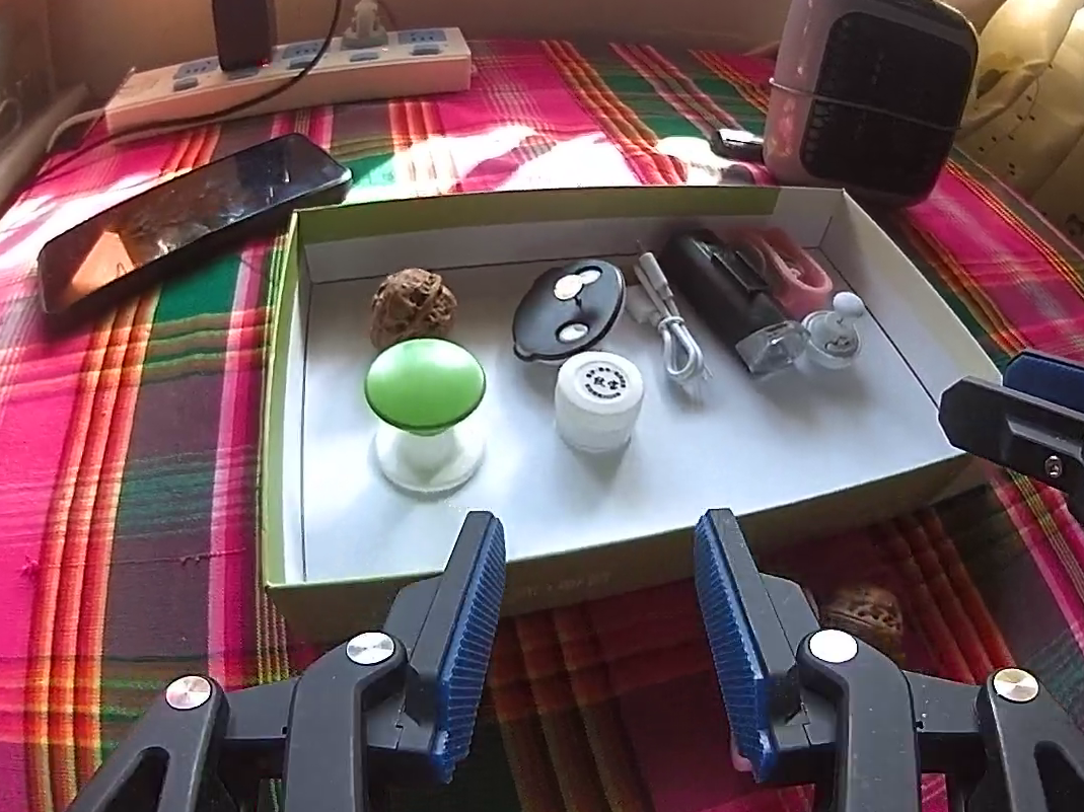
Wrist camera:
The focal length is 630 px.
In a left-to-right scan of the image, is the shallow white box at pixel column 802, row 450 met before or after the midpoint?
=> After.
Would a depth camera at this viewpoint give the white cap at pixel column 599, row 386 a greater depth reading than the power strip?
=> No.
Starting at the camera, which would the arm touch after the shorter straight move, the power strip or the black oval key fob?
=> The black oval key fob.
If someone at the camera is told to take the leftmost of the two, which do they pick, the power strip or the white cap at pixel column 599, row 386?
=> The power strip.
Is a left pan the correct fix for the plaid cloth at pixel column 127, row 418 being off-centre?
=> Yes.
